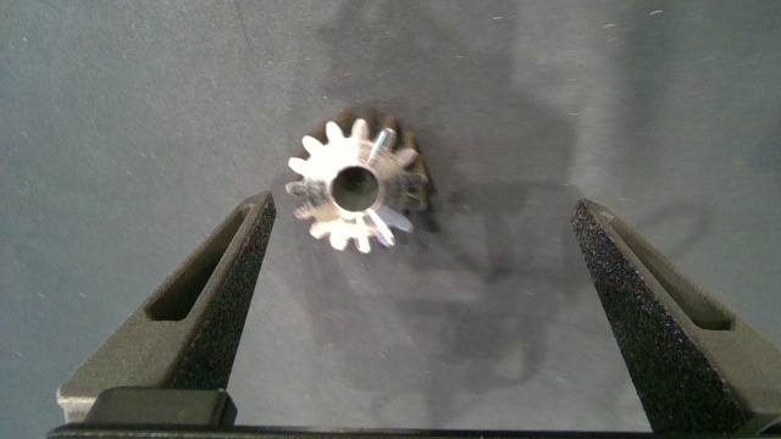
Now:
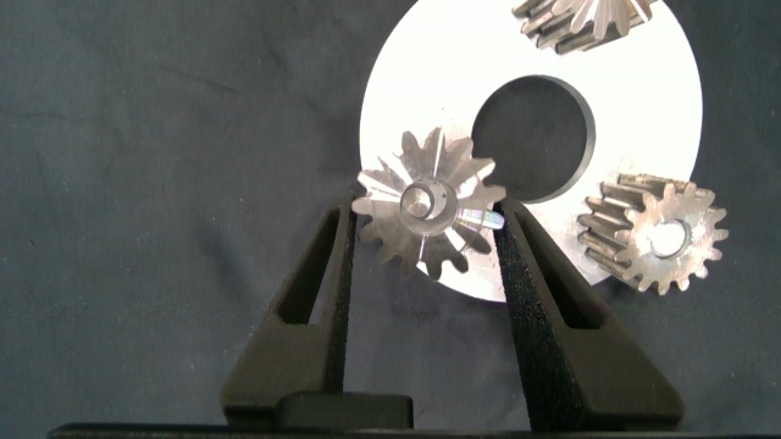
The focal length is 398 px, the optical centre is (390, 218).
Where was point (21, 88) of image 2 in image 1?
out of view
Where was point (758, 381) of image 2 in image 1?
out of view
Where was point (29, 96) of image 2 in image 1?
out of view
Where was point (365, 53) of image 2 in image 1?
out of view
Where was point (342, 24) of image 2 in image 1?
out of view
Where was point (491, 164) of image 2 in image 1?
moved
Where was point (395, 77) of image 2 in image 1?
out of view
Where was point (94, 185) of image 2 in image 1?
out of view
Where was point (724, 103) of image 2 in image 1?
out of view
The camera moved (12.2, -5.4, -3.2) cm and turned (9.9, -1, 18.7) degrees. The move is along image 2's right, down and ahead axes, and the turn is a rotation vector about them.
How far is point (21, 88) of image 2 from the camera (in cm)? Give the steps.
In image 1: out of view, so can't triangulate
Depth by eye ≈ 15.5 cm
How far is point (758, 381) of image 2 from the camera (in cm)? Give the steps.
In image 1: out of view, so can't triangulate
Depth by eye ≈ 20.1 cm
